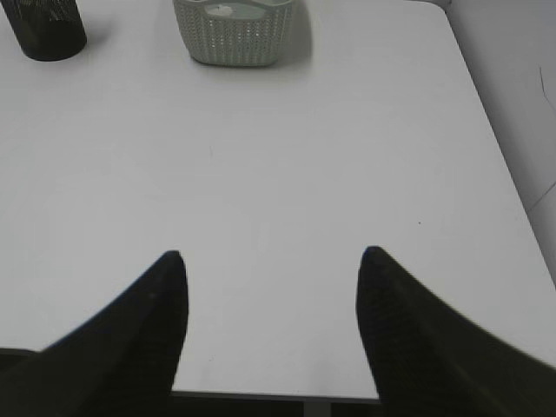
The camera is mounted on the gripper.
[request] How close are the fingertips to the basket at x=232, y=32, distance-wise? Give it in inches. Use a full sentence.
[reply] Measured from the fingertips, the basket at x=232, y=32 is 16.6 inches away.
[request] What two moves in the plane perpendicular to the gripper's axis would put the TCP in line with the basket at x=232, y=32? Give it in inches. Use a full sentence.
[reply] To center the basket at x=232, y=32 on the tool axis, the gripper moves 1.6 inches left and 1.5 inches up.
